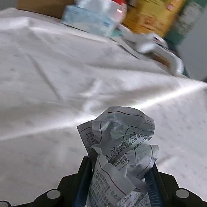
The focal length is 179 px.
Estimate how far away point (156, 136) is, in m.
0.281
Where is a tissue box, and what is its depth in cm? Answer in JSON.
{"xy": [87, 19], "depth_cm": 42.2}
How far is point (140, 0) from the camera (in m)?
0.614
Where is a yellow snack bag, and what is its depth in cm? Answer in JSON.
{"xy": [158, 8], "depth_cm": 61.2}
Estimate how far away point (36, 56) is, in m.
0.291
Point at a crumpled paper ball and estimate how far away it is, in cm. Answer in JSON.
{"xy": [121, 159], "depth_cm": 10.5}
